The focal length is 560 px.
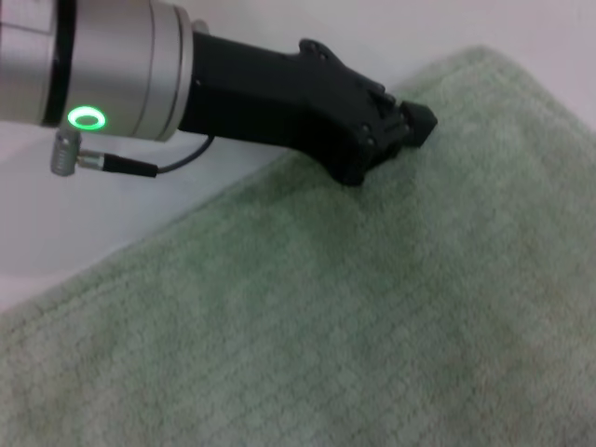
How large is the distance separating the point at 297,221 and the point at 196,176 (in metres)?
0.068

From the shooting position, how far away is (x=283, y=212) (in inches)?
11.87

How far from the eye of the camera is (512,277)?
0.273 metres

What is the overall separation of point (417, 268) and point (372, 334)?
0.041 metres

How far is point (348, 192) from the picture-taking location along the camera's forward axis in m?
0.304

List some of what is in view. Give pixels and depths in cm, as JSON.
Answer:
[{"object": "ribbed cloth", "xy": [372, 318], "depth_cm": 26.9}]

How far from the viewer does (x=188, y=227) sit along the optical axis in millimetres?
301

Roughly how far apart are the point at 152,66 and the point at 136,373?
14.1cm

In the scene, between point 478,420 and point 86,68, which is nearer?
point 86,68

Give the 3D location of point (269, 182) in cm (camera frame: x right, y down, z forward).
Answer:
(-1.9, -2.4, 31.1)

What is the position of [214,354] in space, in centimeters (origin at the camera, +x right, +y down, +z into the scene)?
(-4.2, 6.1, 26.7)

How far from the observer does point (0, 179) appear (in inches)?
12.99

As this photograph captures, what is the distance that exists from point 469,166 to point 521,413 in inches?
5.05

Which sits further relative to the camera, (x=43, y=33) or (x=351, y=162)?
(x=351, y=162)

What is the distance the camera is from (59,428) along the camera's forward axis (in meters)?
0.255

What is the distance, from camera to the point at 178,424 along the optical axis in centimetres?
25.3

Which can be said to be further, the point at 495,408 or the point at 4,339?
the point at 4,339

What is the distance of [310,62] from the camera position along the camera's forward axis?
267 millimetres
